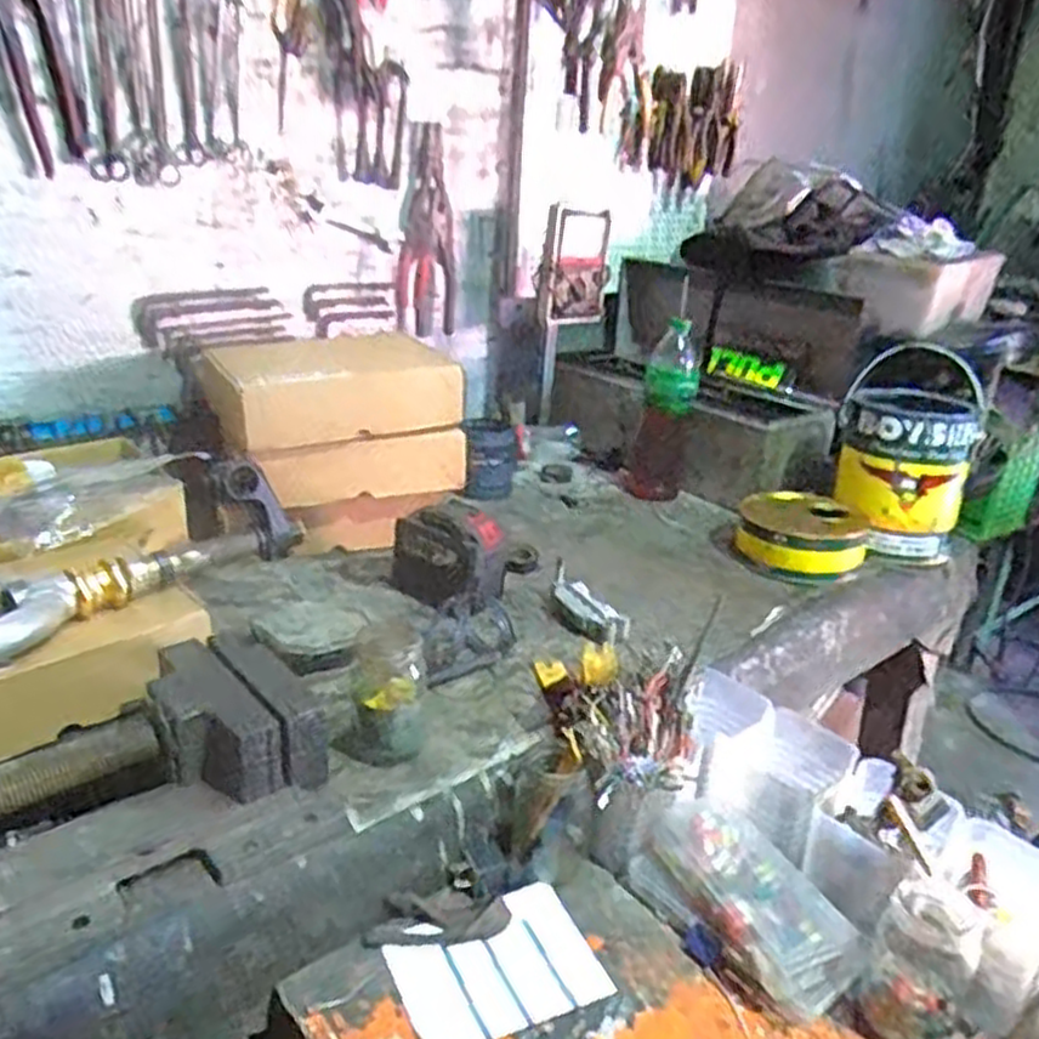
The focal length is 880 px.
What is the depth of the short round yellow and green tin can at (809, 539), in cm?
116.3
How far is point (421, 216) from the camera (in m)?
1.272
